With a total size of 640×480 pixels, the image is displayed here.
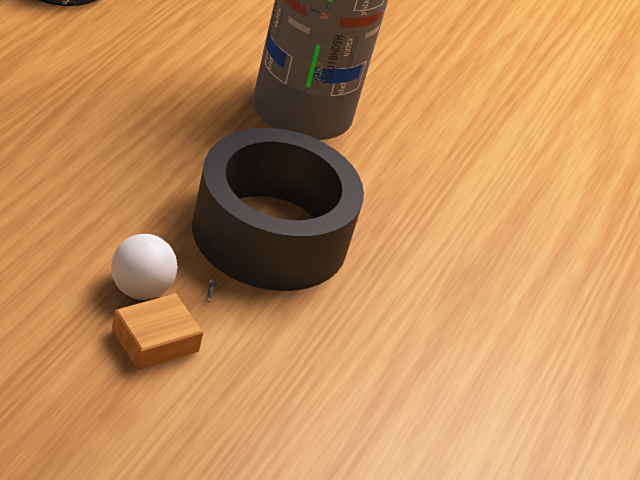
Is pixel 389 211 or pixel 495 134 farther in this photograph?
pixel 495 134

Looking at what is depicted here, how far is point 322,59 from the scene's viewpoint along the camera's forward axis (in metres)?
0.962

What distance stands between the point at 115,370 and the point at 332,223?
0.164m

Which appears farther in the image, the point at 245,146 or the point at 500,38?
the point at 500,38

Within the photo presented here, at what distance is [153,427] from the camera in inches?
30.97

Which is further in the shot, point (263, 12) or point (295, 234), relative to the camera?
point (263, 12)

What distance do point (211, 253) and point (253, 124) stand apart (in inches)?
5.98

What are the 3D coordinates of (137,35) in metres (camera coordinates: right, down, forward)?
(-0.137, -0.154, 1.058)

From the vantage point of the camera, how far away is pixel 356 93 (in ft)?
3.288

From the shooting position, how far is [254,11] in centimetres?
111.6

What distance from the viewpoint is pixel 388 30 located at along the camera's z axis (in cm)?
113.7

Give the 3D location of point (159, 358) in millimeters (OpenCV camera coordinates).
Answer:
(-93, 69, 817)

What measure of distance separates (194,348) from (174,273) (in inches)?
1.91

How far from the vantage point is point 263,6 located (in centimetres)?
112.4

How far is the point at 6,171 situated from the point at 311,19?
0.226m

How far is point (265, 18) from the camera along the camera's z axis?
111.2 centimetres

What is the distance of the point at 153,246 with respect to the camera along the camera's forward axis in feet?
2.743
